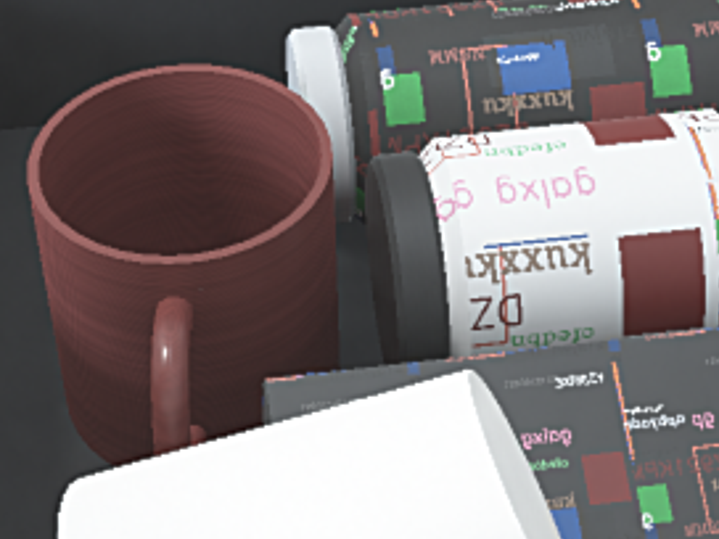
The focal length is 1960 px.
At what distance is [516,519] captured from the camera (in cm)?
41.5

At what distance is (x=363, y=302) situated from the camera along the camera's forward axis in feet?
2.09

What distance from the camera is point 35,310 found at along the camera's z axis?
63.6 cm

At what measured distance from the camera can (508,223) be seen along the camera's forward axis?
55.4cm

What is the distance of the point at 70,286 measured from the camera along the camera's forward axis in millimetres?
542

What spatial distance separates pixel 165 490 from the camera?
0.44 meters

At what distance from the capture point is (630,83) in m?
0.62
